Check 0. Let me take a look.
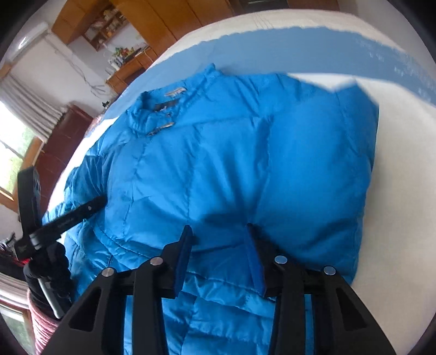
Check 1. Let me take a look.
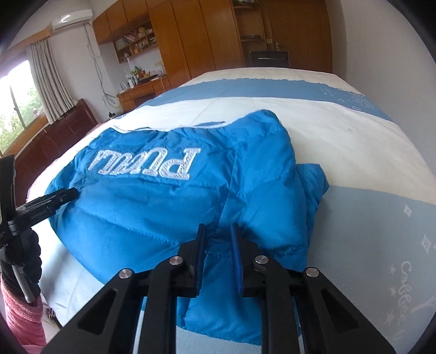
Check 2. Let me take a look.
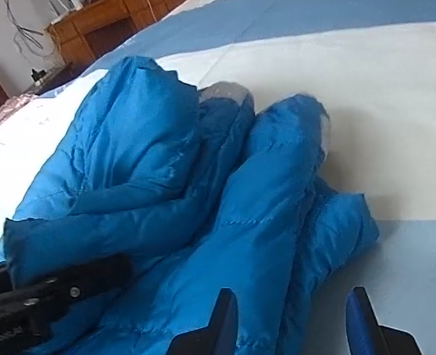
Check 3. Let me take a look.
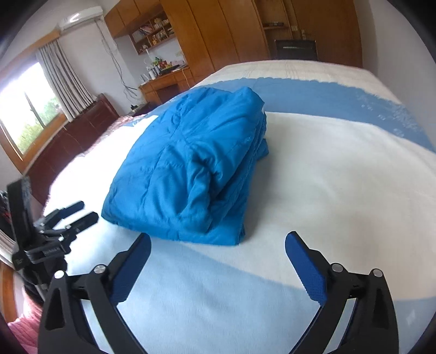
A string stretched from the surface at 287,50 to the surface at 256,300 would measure 206.7cm.
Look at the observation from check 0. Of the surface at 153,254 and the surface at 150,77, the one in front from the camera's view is the surface at 153,254.
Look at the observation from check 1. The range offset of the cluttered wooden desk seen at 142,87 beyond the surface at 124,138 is 192.7cm.
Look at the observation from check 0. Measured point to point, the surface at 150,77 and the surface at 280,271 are 55.8cm apart.
